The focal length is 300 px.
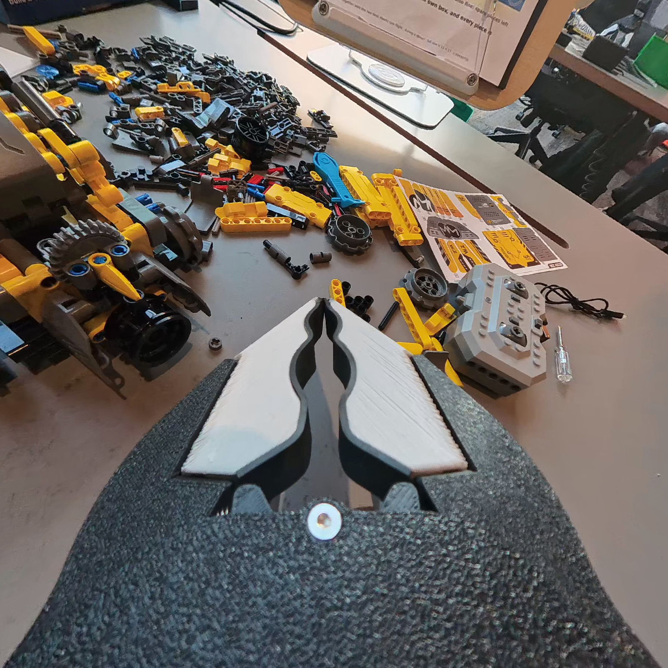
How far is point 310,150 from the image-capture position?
318 mm

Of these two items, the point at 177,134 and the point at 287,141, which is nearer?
the point at 177,134

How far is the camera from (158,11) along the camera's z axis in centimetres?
38.8

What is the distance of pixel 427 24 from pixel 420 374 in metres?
0.457

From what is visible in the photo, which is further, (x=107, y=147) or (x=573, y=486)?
(x=107, y=147)

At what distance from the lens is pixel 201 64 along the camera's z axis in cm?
32.6

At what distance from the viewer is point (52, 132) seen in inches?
4.41

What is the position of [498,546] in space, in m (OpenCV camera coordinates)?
(0.027, 0.035, 0.049)

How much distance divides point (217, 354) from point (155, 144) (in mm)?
197

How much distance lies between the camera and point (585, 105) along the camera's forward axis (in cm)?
122.9

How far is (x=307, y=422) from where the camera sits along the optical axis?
3.01 inches

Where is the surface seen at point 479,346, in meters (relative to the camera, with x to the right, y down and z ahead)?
(0.093, 0.009, 0.192)

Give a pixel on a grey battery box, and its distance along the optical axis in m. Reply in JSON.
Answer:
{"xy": [499, 322], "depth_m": 0.204}

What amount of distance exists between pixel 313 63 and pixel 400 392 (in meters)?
0.548

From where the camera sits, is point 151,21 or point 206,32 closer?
point 151,21

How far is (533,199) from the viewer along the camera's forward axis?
0.417 m

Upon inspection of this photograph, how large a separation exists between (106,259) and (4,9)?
376 mm

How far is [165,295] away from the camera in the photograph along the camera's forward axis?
0.152 m
